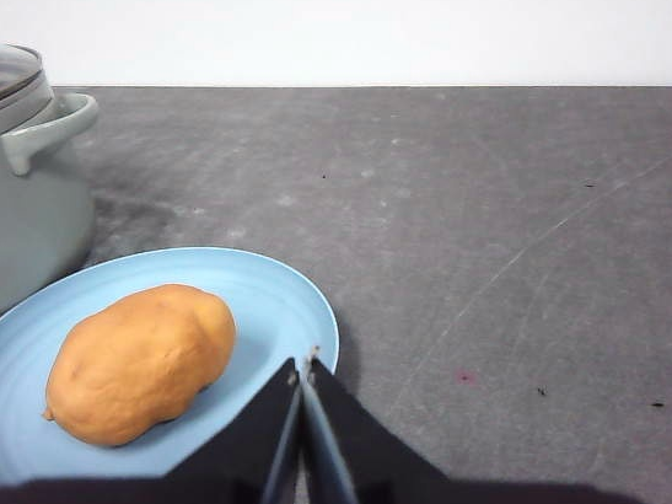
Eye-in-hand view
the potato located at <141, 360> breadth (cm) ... 6.2
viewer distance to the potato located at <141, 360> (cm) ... 24.8
